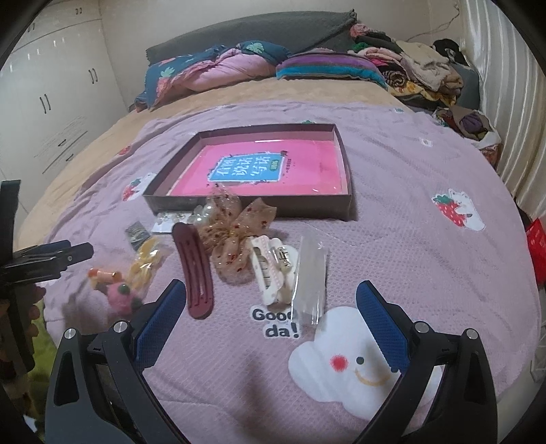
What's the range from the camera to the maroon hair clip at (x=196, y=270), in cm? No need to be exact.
Its depth is about 22 cm.
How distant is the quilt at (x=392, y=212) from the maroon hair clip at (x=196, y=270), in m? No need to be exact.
I get 0.25 m.
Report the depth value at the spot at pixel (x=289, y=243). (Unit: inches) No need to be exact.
The depth is 9 in.
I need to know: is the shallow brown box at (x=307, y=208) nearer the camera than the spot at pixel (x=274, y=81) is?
yep
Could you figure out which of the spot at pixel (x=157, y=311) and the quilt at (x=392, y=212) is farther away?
That's the quilt at (x=392, y=212).
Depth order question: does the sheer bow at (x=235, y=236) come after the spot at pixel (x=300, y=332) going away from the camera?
yep
